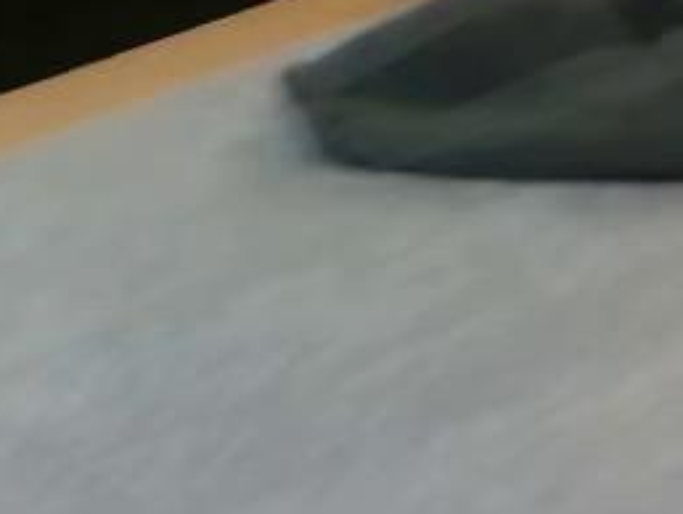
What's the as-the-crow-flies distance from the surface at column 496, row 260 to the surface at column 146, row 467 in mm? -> Taking depth into account, the surface at column 496, row 260 and the surface at column 146, row 467 are 142 mm apart.
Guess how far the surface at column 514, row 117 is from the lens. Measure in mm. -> The surface at column 514, row 117 appears at a camera distance of 582 mm.
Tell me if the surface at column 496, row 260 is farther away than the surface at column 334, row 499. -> yes
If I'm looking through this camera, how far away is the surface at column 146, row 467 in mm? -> The surface at column 146, row 467 is at a depth of 504 mm.
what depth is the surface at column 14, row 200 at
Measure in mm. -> The estimated depth of the surface at column 14, row 200 from the camera is 616 mm.
